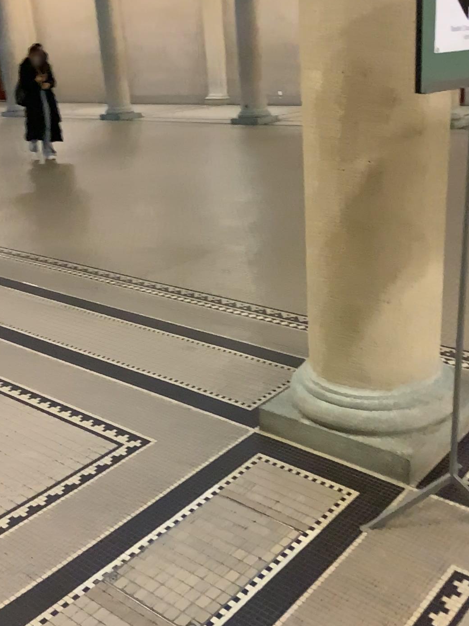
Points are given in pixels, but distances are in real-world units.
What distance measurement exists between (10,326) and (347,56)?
2866mm

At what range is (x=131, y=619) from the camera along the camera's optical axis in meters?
2.10

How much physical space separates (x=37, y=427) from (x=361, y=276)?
1.63 metres

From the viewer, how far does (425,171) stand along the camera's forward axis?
2.55 metres

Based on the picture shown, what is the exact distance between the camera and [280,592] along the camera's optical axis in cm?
215

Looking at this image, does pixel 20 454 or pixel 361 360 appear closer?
pixel 361 360

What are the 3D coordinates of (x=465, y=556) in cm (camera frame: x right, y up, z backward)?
(73, -77, -224)

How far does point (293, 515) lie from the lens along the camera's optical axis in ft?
8.22

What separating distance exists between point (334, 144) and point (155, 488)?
4.71ft

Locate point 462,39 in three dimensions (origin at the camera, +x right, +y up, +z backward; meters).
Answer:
(0.60, 0.72, -1.88)

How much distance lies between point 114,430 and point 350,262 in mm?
1308

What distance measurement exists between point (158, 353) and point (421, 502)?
6.02 feet

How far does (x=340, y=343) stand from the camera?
109 inches

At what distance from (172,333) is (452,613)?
2485 mm

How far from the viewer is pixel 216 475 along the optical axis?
2778mm

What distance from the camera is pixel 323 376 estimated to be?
2.86 m

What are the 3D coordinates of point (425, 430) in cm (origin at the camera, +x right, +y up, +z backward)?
(74, -46, -276)

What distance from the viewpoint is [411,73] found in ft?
7.37

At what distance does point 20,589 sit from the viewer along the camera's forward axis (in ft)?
7.39
